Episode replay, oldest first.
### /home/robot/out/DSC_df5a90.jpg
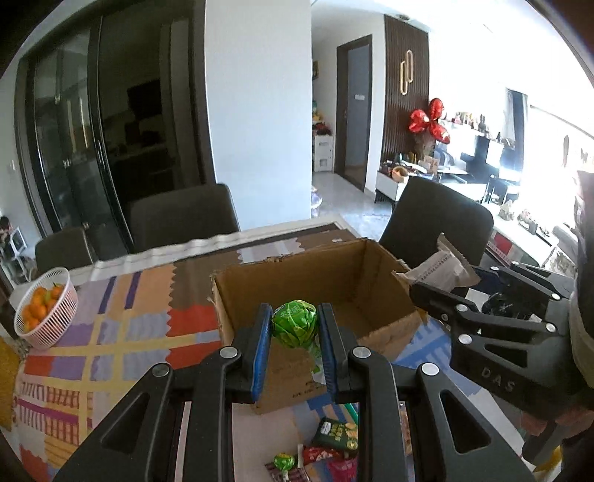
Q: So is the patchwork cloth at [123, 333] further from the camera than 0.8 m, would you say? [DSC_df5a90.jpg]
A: No.
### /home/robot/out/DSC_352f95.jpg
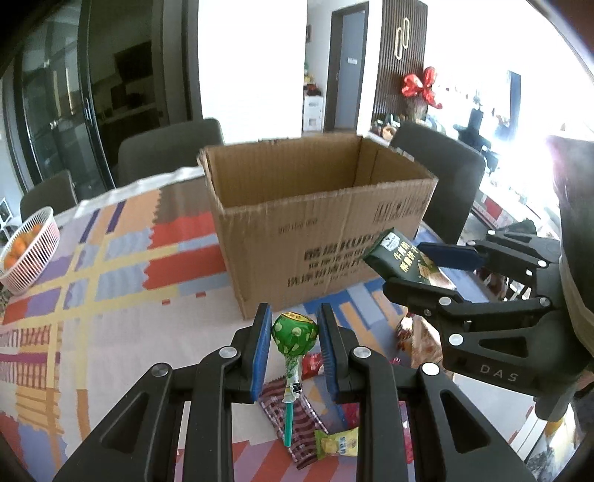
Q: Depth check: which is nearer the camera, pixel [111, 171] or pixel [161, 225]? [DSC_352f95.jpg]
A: Pixel [161, 225].
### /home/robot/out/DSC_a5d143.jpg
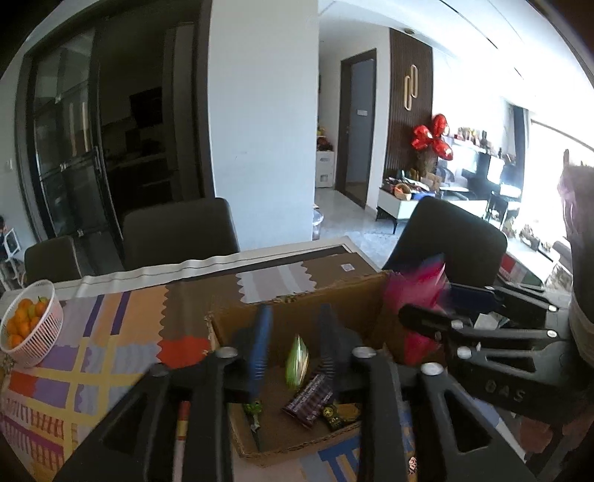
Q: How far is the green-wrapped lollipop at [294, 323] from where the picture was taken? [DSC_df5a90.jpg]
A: 0.10 m.
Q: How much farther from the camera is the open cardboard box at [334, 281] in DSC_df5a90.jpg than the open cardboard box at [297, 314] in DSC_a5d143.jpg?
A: 0.11 m.
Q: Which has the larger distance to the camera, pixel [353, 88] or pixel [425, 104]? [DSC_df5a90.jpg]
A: Pixel [353, 88].
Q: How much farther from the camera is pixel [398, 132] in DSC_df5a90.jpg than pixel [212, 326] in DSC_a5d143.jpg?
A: 1.91 m.
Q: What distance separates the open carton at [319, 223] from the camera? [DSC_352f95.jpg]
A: 0.18 m.
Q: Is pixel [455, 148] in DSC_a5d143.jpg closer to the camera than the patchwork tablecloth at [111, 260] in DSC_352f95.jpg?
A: No.
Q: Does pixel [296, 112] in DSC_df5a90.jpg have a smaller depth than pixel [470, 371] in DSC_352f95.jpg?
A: No.
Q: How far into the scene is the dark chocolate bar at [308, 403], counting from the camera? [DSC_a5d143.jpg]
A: 0.25 m.
